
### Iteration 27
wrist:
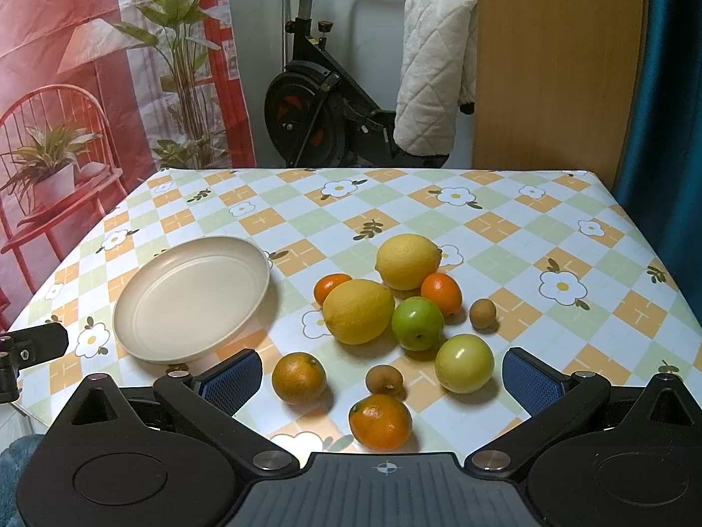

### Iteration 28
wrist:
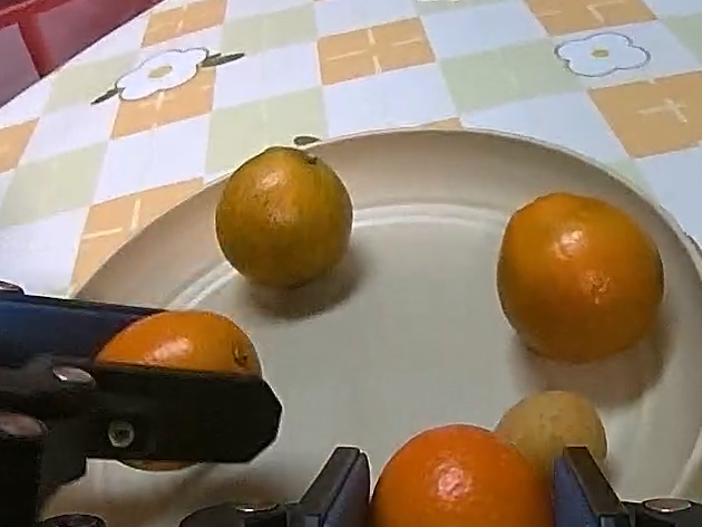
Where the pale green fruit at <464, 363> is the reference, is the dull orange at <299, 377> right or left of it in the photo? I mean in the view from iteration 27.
Left.

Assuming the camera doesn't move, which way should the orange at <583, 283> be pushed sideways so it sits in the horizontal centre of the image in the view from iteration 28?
Left.

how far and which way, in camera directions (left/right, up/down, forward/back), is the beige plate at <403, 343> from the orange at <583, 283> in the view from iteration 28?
Left: 4.7cm, down: 1.8cm, forward: 4.2cm.

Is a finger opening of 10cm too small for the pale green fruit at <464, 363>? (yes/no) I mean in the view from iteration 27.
No.

